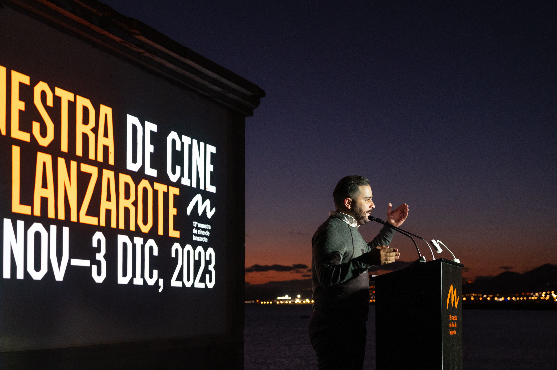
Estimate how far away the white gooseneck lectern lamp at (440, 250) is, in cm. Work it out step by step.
Opposite edges: (431, 239), (458, 262)
Physical span ≈ 17.1 cm
Apparent span = √((458 − 431)² + (262 − 239)²) = 35 px
Focal length ≈ 560 px
Distance from the camera = focal length × physical span ÷ apparent span = 560 × 17.1 ÷ 35 = 273.6 cm
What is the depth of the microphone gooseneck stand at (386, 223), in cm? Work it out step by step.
Opposite edges: (370, 215), (425, 262)
Physical span ≈ 37.2 cm
Apparent span = √((425 − 370)² + (262 − 215)²) = 72 px
Distance from the camera = focal length × physical span ÷ apparent span = 560 × 37.2 ÷ 72 = 289.3 cm
